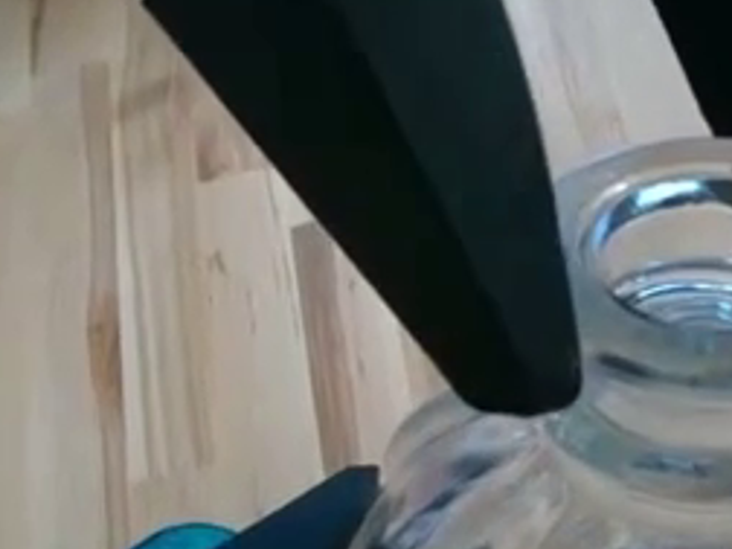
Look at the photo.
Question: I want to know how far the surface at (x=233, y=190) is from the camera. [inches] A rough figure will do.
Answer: I'd estimate 20 inches.

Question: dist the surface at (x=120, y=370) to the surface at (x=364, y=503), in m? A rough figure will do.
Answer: 0.40 meters or so.

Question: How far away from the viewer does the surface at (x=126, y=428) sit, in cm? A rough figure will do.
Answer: 46 centimeters, roughly.

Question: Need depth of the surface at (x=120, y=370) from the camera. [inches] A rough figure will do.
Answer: Maybe 19 inches.

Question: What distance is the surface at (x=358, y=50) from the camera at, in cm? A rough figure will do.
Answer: 5 centimeters, roughly.

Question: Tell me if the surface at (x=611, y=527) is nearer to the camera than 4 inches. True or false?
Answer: true

